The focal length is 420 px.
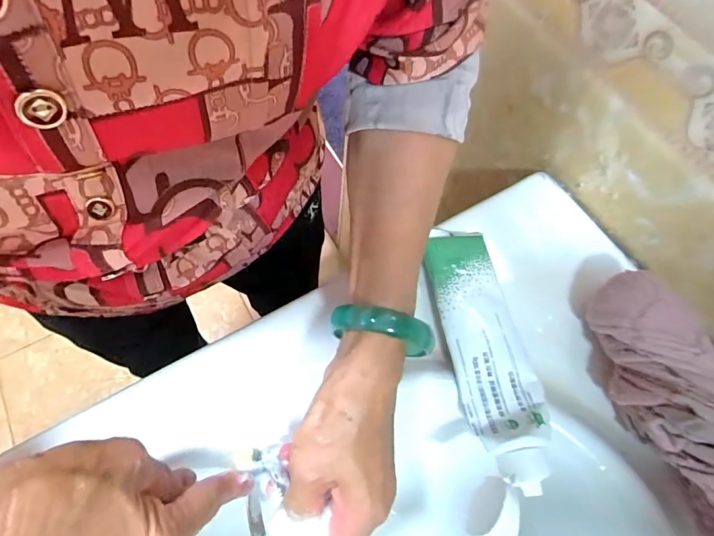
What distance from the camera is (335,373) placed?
232 mm

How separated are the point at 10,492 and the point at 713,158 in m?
0.40

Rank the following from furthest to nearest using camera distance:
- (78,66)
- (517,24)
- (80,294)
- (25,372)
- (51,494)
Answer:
(25,372) > (517,24) > (80,294) > (51,494) > (78,66)

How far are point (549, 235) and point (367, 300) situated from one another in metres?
0.20

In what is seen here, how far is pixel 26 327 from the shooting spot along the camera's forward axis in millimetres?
1047

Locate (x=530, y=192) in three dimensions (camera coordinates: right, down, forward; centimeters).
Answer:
(15.7, -6.9, 37.9)

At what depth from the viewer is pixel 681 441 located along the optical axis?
253 mm

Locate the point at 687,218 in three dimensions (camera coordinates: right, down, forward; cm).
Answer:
(23.0, -3.5, 29.6)

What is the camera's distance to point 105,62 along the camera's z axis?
0.392 feet

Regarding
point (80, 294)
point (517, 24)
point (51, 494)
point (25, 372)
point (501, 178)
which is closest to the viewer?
point (51, 494)

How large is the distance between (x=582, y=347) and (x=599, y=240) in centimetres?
9.9

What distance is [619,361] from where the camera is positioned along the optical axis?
0.955 ft

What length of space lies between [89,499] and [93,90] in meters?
0.16

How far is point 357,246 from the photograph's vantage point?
0.856 ft

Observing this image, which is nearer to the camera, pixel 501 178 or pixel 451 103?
pixel 451 103

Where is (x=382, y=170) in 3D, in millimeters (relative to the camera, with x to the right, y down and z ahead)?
(15, -59, 249)

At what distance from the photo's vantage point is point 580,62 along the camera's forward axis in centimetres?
31.1

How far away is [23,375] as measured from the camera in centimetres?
99.6

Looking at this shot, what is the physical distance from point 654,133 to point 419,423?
26.2 cm

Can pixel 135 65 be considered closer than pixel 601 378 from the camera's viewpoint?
Yes

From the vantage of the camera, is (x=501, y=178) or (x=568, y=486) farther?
(x=501, y=178)

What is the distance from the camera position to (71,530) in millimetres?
162

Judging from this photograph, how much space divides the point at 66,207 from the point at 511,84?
0.36 m
